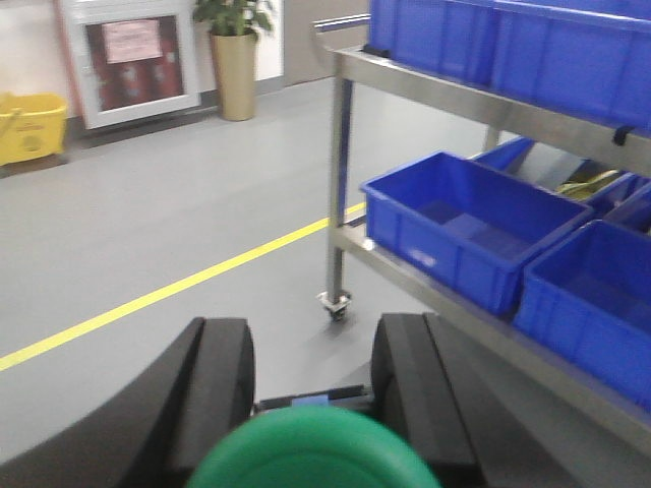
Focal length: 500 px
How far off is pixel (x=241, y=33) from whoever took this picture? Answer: 2.964 m.
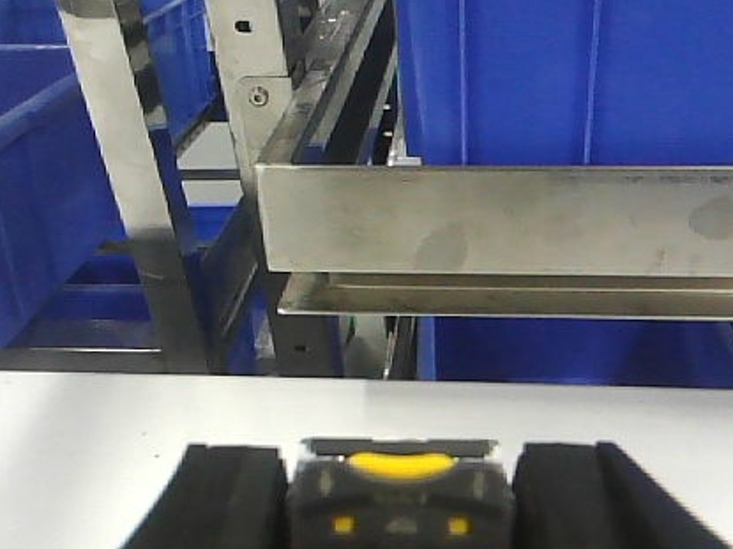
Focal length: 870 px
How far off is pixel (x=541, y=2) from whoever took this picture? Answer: 0.431 m.
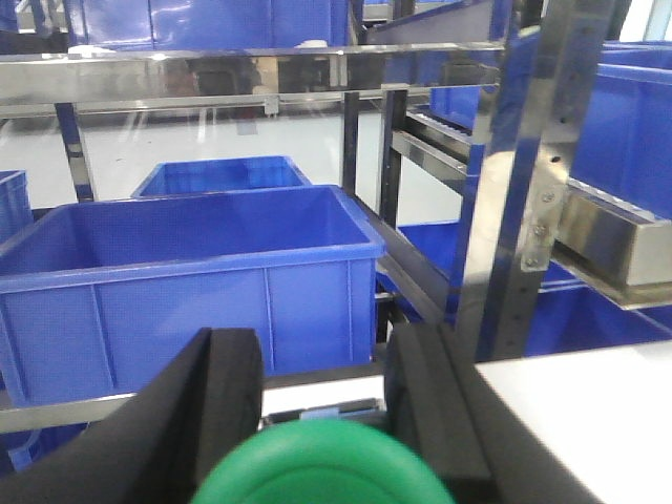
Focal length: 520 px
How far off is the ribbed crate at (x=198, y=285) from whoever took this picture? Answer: 0.591 m.
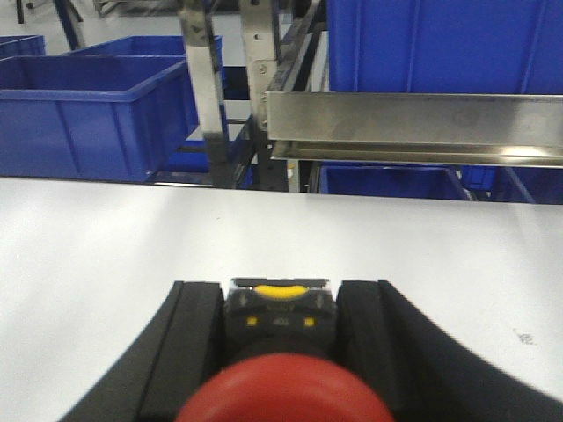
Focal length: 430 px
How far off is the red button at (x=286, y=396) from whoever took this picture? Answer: 0.069 m.
